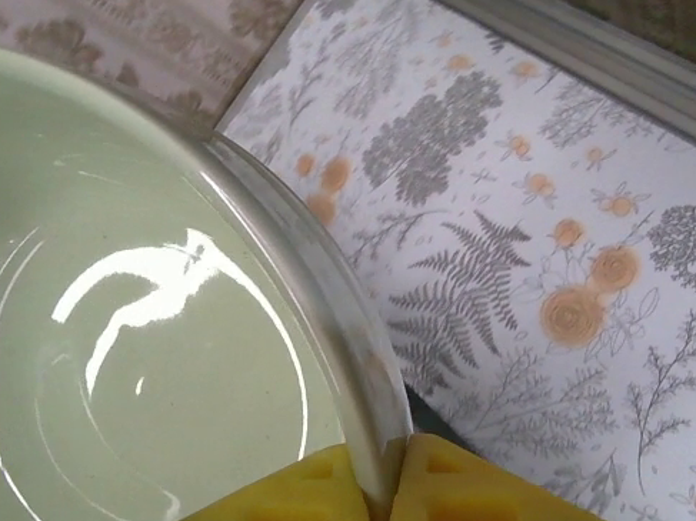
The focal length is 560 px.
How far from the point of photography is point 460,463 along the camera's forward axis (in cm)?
8.1

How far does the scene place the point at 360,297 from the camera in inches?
3.63

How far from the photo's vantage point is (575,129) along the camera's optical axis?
1.282 feet

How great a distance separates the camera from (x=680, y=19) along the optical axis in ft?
1.17

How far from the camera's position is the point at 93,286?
0.478 ft

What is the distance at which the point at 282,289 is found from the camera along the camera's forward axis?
0.234 ft

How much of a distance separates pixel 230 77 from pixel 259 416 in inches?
21.45

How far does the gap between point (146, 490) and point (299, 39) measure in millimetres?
506

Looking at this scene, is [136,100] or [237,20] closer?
[136,100]

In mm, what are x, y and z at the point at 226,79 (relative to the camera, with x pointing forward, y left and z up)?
(612, 132, 198)

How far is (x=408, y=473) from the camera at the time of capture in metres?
0.08

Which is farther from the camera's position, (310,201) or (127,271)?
(310,201)

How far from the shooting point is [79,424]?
0.504 feet

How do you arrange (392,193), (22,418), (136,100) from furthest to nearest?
1. (392,193)
2. (22,418)
3. (136,100)

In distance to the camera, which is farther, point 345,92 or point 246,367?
point 345,92

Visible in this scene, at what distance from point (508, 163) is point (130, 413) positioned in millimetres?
339

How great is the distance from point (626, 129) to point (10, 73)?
15.01 inches

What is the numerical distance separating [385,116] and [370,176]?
55mm

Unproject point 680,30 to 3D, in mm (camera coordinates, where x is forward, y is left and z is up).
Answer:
(368, -228, 158)

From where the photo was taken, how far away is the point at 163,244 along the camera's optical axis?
0.14 m

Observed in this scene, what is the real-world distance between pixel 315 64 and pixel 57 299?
1.470 ft

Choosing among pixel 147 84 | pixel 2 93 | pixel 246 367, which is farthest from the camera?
pixel 147 84

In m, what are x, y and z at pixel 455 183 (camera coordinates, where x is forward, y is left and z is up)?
(0.435, -0.084, 0.061)
